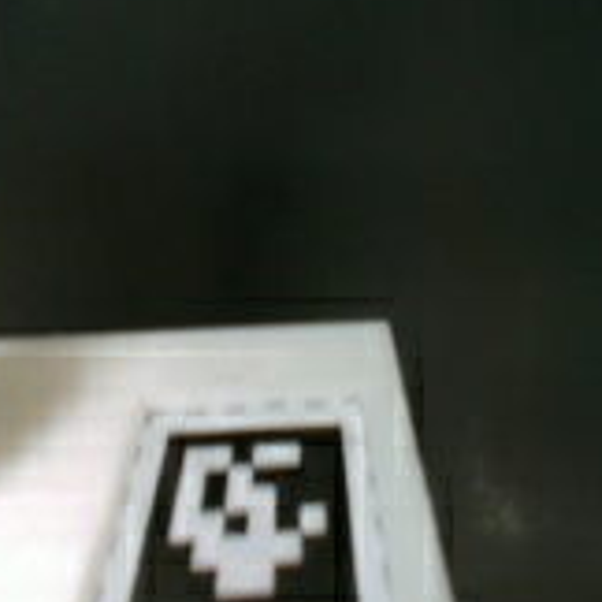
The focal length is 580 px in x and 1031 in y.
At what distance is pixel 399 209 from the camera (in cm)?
12.9

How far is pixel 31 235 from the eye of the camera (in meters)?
0.13

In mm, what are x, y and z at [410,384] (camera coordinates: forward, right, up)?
(137, 26, -11)

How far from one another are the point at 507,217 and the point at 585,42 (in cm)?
2.5

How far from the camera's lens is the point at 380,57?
122 mm

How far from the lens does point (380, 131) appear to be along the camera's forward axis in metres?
0.12

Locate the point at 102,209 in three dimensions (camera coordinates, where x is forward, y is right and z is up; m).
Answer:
(0.129, -0.043, 0.011)

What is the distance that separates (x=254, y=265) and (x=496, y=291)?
55 millimetres

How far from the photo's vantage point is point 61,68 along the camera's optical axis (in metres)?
0.12

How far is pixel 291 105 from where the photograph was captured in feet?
0.41

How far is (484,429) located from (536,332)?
0.02 meters

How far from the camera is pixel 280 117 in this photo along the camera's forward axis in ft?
0.41

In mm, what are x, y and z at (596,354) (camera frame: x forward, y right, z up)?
(135, 68, -7)

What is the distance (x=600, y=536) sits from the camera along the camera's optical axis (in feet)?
0.47

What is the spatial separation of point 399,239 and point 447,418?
2.8 centimetres

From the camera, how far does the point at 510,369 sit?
136 mm

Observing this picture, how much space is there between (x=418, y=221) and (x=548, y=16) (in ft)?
0.11
